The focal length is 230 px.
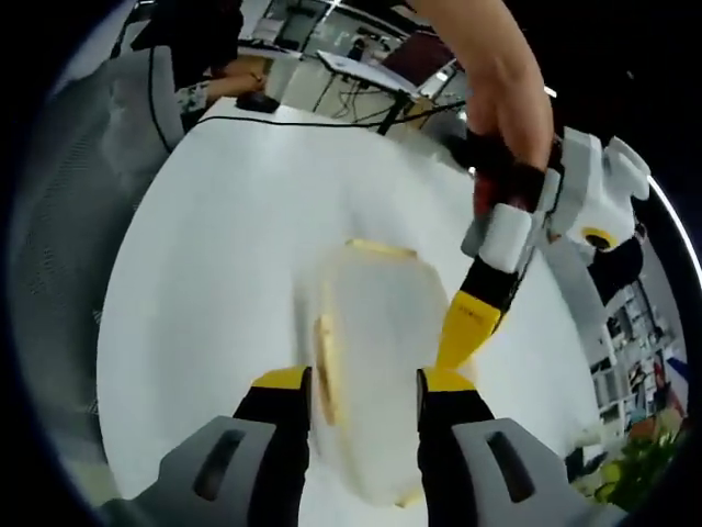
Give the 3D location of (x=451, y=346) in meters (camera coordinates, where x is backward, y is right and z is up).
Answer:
(-0.112, 0.048, -0.042)

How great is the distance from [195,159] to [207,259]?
0.559 feet

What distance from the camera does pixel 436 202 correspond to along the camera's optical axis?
451 mm

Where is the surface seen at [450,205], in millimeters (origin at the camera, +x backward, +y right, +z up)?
(-484, 200, 138)

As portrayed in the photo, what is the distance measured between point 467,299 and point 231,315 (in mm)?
168

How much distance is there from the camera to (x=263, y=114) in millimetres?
372

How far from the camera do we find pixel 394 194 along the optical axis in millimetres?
384

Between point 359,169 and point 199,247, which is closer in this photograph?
point 199,247

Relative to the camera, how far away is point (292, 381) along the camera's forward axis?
0.089 meters

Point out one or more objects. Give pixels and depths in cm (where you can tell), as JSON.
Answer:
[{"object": "clear rectangular plastic food container", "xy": [373, 362]}, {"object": "long yellow latch", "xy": [325, 354], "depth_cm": 12.0}]

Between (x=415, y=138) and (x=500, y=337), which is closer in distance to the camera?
(x=500, y=337)

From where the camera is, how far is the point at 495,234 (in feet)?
0.335

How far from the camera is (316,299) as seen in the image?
8.18 inches

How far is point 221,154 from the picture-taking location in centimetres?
25.5

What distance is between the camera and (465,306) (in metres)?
0.108

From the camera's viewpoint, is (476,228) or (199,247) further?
(199,247)

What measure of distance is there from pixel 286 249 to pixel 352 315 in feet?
0.299

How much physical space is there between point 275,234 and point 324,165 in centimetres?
17.4
